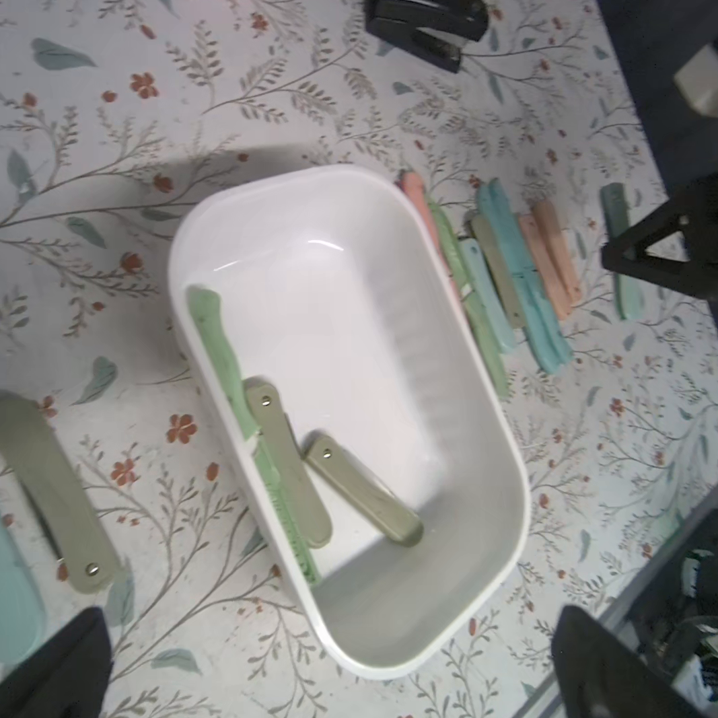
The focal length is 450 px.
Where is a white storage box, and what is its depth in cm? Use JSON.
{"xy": [313, 253], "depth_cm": 32.0}
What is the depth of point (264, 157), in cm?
31.5
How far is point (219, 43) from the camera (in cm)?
31.5
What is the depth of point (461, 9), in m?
0.375
